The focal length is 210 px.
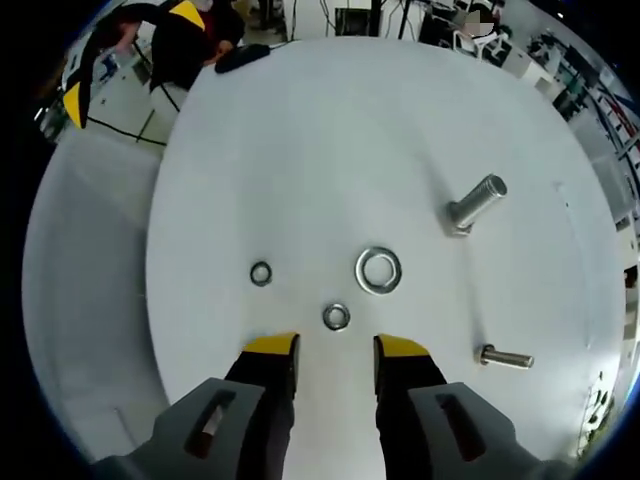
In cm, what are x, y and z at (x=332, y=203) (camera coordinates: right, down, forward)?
(0.4, -3.3, 16.7)

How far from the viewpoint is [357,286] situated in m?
0.147

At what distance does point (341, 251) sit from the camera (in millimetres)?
155

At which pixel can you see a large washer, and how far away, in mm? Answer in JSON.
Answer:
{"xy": [380, 271], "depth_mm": 150}

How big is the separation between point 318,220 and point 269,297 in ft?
0.226

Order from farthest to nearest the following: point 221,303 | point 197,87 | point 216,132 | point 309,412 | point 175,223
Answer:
1. point 197,87
2. point 216,132
3. point 175,223
4. point 221,303
5. point 309,412

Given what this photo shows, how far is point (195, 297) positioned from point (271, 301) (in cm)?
6.8

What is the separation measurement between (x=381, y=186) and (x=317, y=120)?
0.339 ft

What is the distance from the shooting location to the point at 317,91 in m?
0.217

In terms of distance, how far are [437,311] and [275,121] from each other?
240 millimetres

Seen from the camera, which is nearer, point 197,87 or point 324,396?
point 324,396

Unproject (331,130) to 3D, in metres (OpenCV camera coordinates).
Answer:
(0.004, -0.115, 0.193)

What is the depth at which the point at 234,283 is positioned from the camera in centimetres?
15.0

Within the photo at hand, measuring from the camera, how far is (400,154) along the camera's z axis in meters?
0.183

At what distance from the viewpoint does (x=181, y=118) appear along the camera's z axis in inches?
8.68

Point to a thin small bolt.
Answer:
(505, 356)

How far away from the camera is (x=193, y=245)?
16.0 cm

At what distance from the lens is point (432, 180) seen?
0.174 meters

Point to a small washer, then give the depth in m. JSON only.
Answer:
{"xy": [335, 316], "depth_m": 0.141}

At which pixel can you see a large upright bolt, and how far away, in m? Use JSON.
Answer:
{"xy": [475, 203], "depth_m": 0.119}

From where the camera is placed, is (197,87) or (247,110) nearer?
(247,110)
